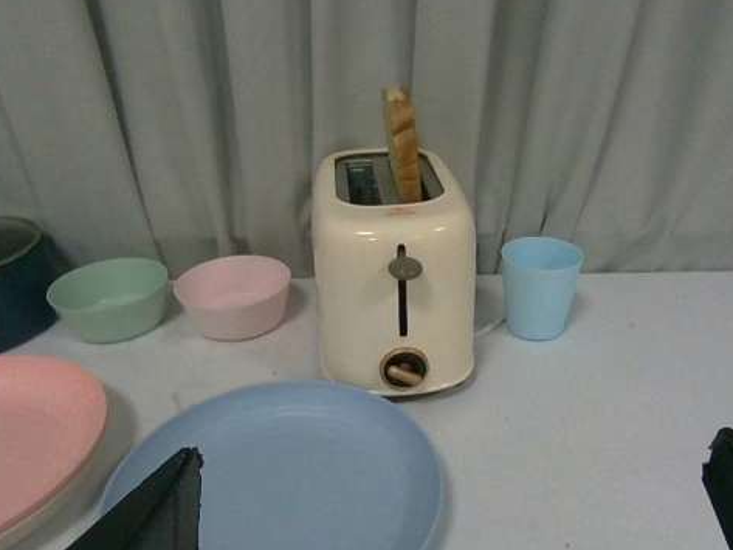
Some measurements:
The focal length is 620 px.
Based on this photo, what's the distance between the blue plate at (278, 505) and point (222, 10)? 43.4 centimeters
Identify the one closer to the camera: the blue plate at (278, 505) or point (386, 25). the blue plate at (278, 505)
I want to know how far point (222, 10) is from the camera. 57.5 centimeters
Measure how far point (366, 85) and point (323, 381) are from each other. 29.2 centimeters
